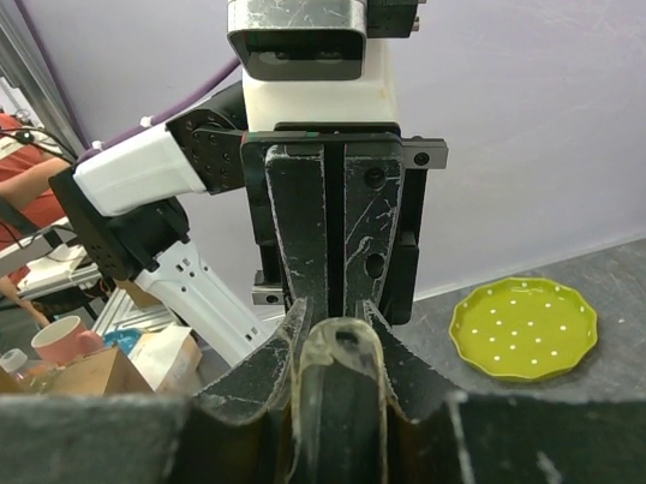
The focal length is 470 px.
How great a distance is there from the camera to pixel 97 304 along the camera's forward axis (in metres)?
1.336

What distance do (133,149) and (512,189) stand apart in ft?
1.986

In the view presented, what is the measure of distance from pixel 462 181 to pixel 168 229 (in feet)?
1.572

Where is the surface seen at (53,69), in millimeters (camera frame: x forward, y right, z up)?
(671, -378, 243)

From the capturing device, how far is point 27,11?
633 mm

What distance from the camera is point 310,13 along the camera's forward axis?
135 millimetres

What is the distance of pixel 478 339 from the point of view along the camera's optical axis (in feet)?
2.181

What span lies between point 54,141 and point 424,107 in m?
0.545

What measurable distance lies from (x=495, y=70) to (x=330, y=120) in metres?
0.576

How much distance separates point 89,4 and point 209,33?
0.157 metres

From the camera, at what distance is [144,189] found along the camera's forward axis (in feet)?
1.279

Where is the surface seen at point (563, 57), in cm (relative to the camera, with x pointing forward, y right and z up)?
(65.2, 34.4, 26.4)

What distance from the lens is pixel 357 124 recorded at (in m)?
0.180

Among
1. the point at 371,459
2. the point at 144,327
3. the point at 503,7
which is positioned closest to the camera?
the point at 371,459

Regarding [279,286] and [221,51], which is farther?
[221,51]

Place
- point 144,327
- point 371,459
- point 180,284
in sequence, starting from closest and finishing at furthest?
point 371,459 < point 180,284 < point 144,327

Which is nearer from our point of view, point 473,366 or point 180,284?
point 180,284

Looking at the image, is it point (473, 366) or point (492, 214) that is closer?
point (473, 366)

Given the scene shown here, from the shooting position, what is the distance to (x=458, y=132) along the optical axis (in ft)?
2.338

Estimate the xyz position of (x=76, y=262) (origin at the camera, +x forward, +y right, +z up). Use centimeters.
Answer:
(134.7, -69.5, -5.8)

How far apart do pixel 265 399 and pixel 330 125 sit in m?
0.123

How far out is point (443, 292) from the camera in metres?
0.822

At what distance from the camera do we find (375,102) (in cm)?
17.6
